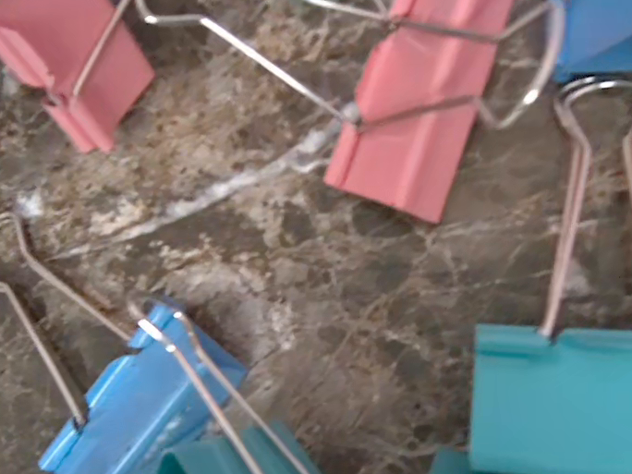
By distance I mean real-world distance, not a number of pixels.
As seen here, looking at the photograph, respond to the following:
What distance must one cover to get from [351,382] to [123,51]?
9.2cm

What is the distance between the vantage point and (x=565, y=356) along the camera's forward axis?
11.5 centimetres

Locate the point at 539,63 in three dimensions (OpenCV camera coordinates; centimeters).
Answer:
(5.1, -3.6, 14.4)

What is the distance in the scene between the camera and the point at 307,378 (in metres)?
0.146

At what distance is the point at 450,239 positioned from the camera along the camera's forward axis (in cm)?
14.2

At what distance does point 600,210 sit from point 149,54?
0.388 ft

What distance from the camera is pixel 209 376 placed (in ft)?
0.467

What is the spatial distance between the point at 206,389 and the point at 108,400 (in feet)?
0.086

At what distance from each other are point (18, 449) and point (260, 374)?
0.070m

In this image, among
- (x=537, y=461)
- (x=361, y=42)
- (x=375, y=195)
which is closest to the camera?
(x=537, y=461)

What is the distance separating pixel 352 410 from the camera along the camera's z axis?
142 mm

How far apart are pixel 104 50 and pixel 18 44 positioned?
21 millimetres

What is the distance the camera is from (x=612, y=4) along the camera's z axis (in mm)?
128

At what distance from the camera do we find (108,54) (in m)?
0.159

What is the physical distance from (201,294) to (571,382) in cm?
9.0

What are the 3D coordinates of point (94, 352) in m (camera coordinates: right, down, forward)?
(-0.056, 0.029, 0.164)

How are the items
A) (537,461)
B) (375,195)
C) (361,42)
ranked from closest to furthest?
(537,461), (375,195), (361,42)

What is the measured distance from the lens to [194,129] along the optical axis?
0.166m

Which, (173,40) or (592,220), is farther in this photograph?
(173,40)

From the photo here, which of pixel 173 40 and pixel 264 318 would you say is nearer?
pixel 264 318

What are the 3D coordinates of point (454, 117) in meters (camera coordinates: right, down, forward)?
(0.030, -0.023, 0.134)

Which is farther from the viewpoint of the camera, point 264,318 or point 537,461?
point 264,318

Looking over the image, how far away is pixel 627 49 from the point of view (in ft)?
0.434
